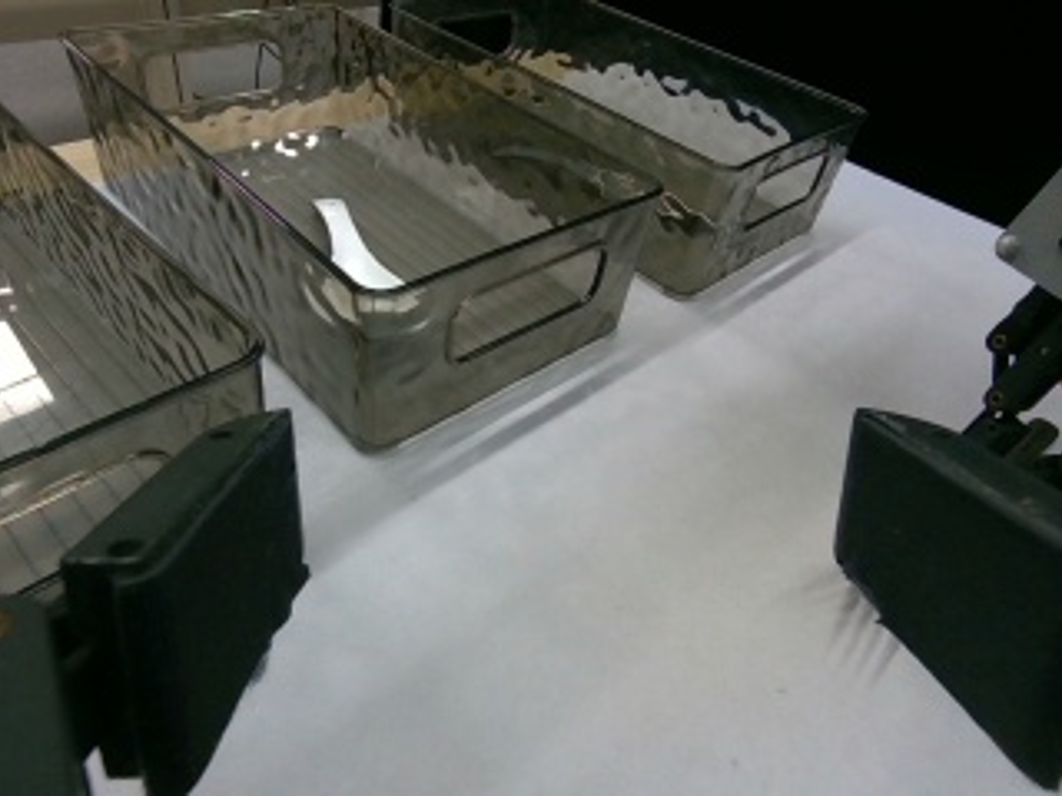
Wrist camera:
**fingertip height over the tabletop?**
12.8 centimeters

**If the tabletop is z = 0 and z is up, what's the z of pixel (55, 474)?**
6.9 centimeters

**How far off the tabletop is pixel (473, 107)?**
6.4 centimeters

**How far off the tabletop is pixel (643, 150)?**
6.6 centimeters

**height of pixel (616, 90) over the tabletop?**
2.5 centimeters

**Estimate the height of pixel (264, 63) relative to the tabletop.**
4.8 centimeters

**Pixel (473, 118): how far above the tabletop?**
5.9 centimeters

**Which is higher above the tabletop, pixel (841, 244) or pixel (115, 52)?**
Pixel (115, 52)

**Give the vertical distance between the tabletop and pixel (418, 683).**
0.0 centimeters

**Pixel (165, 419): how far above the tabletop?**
7.0 centimeters

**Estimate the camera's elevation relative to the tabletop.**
20.9 centimeters

